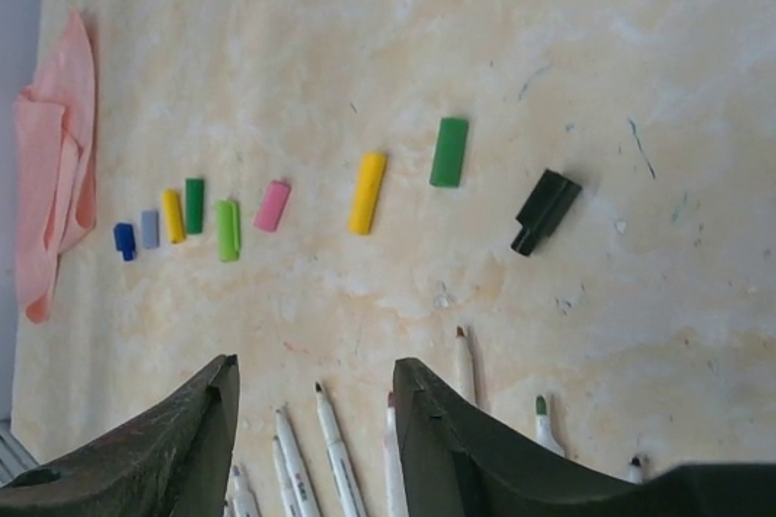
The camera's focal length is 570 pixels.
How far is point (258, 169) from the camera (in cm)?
37.0
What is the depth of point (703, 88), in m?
0.190
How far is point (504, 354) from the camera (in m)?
0.240
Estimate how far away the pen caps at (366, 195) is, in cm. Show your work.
Physical size ≈ 4.3 cm
Edge pixels: (359, 235), (376, 151)
Apparent size = √((376 − 359)² + (235 − 151)²) = 86 px
Depth = focal length × physical size / apparent size = 570 × 4.3 / 86 = 28.5 cm
